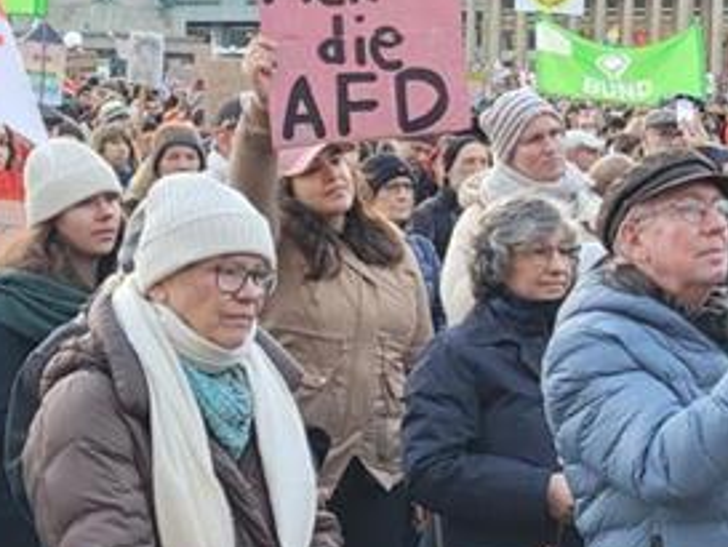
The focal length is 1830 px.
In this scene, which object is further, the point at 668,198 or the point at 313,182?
the point at 313,182

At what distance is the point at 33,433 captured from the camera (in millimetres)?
3372

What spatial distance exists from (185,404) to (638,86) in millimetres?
15818

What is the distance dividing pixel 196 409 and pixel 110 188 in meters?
1.76

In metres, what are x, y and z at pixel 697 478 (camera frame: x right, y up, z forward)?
(0.62, -0.38, 3.43)

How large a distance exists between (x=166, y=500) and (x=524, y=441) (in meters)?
1.40

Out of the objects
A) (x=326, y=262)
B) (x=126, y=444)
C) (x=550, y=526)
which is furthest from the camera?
(x=326, y=262)

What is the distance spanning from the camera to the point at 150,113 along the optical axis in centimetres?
1564

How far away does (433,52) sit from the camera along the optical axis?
5.24m

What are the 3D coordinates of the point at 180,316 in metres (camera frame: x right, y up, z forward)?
(-0.34, -0.08, 3.41)

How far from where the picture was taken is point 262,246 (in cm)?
343

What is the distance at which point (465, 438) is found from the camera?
4396mm

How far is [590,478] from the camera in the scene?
373 cm

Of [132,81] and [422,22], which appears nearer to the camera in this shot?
[422,22]

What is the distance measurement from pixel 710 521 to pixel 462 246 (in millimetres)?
1911

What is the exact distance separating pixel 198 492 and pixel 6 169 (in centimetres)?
346

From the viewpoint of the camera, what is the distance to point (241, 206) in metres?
3.43

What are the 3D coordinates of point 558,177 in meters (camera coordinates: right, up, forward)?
(0.71, 0.35, 6.67)

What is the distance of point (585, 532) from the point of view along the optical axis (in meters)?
3.77

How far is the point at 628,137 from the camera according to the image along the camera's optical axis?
41.8 ft

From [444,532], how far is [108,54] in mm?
44093

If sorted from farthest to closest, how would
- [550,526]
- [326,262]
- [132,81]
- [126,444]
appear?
[132,81]
[326,262]
[550,526]
[126,444]

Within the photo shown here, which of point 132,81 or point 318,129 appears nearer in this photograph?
point 318,129
